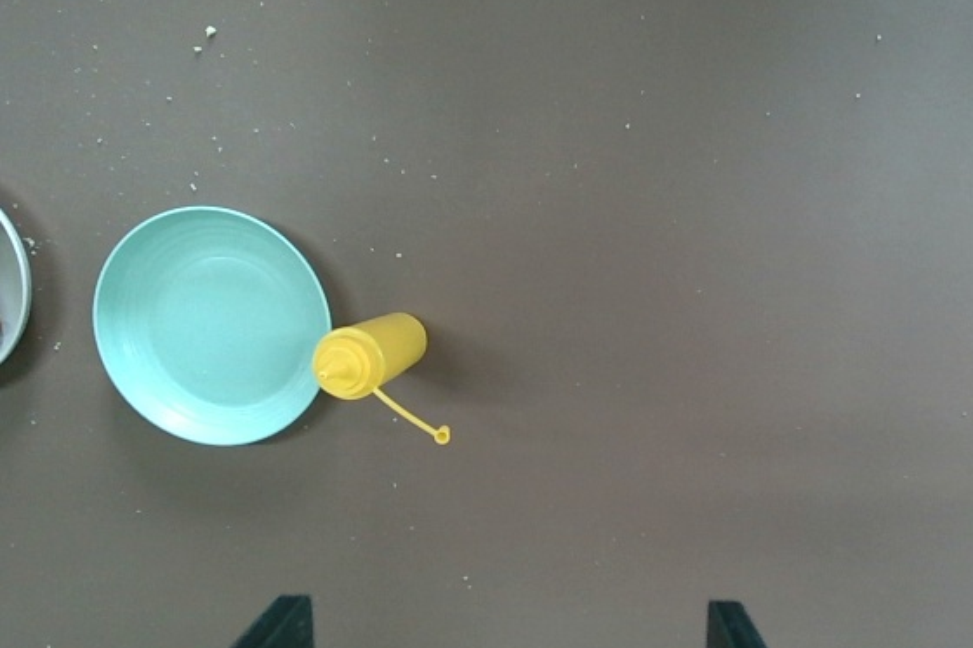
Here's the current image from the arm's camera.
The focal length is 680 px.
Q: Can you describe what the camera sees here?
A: A turquoise plate and a yellow squeeze bottle sit next to each other on a brownish-grey surface scattered with small pale crumbs. Part of a whitish round dish shows at the left edge, and two dark gripper tips show at the bottom.
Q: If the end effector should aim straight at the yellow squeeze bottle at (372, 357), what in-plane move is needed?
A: 10.7 cm to the left / 3.7 cm up
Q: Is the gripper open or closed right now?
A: It's open.
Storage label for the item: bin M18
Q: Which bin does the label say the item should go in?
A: The label says it should go in bin M18.
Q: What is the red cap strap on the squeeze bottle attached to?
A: The strap is yellow, not red.
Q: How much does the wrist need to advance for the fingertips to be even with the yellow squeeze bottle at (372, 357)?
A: around 27.6 cm
